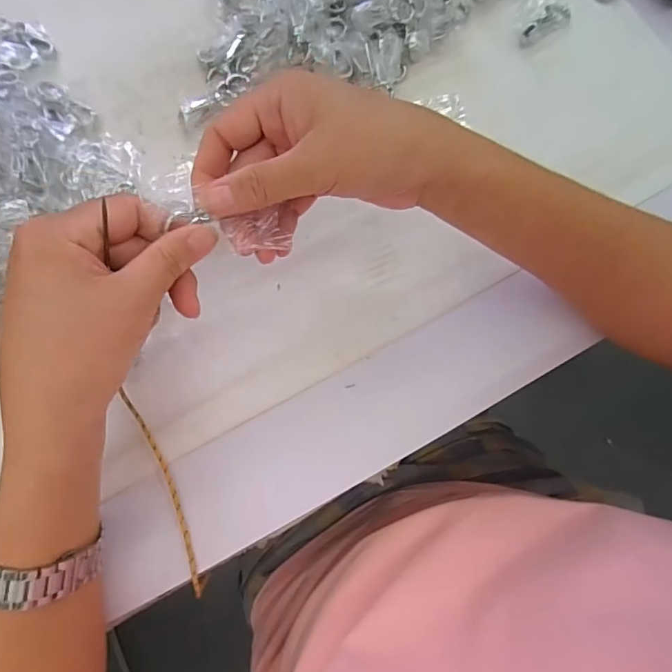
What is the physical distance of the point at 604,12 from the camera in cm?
42.2

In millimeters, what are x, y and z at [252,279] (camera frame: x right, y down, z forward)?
(-64, -43, 363)

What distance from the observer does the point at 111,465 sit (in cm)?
31.8

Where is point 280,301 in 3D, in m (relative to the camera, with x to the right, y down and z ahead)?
(-0.042, -0.026, 0.356)

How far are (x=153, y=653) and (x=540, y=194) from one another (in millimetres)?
1104

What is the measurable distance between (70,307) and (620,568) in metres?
0.303

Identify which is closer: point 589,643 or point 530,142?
point 589,643

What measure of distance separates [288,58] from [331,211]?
0.128 metres

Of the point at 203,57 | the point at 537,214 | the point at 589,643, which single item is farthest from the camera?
the point at 203,57

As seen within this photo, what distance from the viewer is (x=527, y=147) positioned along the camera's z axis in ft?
1.315

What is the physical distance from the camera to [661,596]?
0.221 meters

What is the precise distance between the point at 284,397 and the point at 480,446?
0.238 meters

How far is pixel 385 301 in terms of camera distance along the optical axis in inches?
13.93

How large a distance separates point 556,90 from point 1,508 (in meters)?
0.496

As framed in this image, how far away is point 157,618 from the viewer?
0.957 metres

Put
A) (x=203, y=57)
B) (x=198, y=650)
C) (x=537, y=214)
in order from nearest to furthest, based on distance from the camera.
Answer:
(x=537, y=214) → (x=203, y=57) → (x=198, y=650)

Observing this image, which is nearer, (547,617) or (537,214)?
(547,617)

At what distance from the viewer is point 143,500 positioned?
0.319m

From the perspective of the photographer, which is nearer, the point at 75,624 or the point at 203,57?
the point at 75,624

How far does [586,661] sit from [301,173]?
0.886 feet

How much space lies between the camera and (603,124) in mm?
405

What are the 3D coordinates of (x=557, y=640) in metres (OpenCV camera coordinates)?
(0.106, 0.146, 0.232)

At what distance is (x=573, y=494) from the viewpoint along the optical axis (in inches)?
17.50
